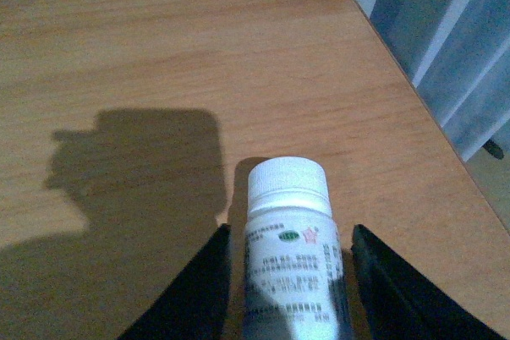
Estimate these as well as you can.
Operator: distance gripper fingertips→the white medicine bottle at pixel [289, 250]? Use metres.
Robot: Roughly 0.013 metres.
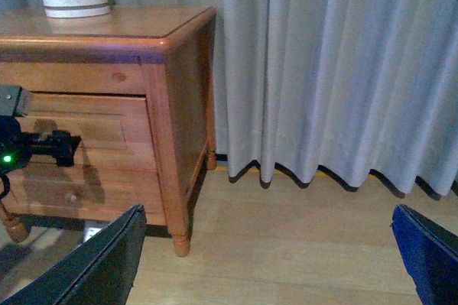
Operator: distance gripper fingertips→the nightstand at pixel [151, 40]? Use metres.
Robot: Roughly 0.400 metres.
